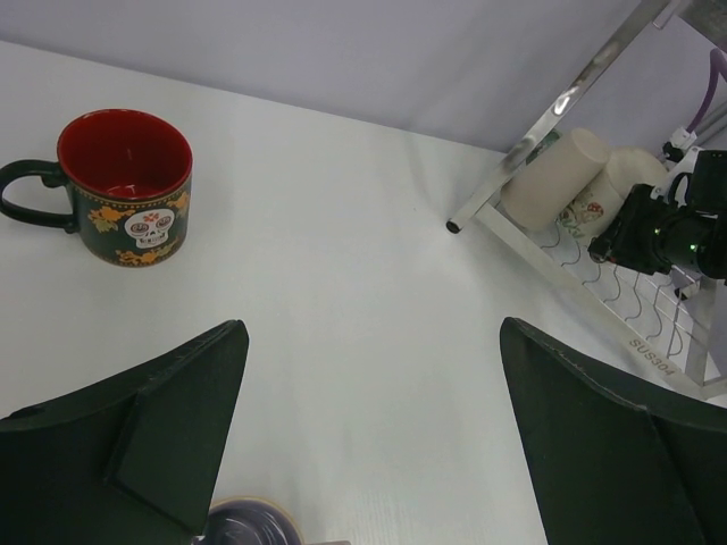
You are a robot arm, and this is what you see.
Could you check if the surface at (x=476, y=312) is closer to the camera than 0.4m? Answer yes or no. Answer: no
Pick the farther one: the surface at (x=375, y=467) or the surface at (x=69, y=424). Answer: the surface at (x=375, y=467)
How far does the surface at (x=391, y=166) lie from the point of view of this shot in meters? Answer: 0.663m
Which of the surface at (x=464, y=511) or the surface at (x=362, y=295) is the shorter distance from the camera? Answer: the surface at (x=464, y=511)
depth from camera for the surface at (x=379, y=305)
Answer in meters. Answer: 0.530m
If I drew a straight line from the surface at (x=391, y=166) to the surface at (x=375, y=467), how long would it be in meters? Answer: 0.419m
